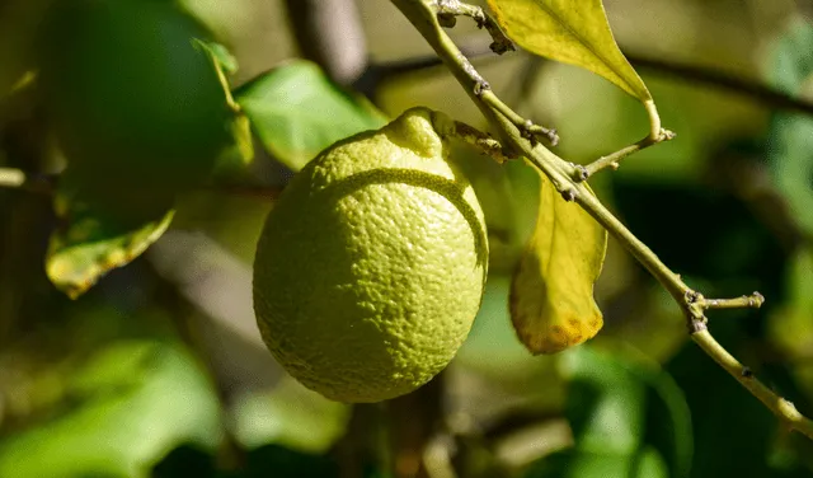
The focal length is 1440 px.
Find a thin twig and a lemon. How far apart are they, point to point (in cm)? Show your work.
Thin twig: at (623, 154), depth ≈ 39.5 cm
Lemon: at (371, 263), depth ≈ 38.6 cm
Difference in the image plane ≈ 7.5 cm
Depth difference = 39.5 − 38.6 = 0.9 cm
Distance = √(difference in the image plane² + depth difference²) = √(7.5² + 0.9²) = 7.6 cm
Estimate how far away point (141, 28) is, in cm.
37.1
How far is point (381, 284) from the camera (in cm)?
38.6
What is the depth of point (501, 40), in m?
0.400
